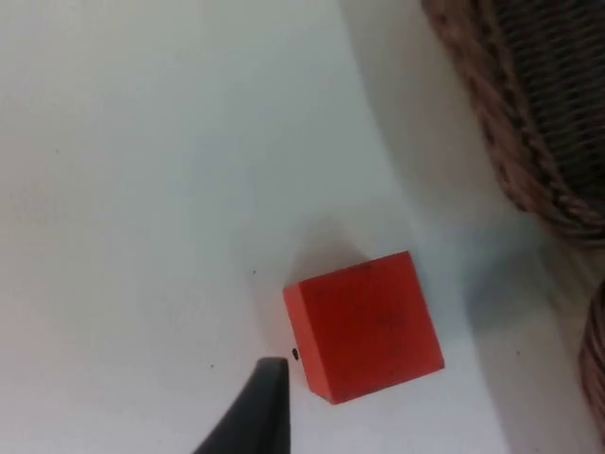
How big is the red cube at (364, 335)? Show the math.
Actual size ≈ 4.8 cm
Opposite edges: (344, 270), (381, 388)
Size in the image = √((381 − 344)² + (388 − 270)²) = 124 px
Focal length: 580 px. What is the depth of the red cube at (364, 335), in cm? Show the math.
Depth = focal length × actual size ÷ size in the image = 580 × 4.8 ÷ 124 = 22.5 cm
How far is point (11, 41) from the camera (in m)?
0.273
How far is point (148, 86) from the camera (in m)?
0.281
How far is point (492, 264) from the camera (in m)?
0.297
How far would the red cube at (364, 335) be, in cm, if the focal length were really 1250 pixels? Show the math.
Depth = focal length × actual size ÷ size in the image = 1250 × 4.8 ÷ 124 = 48.4 cm
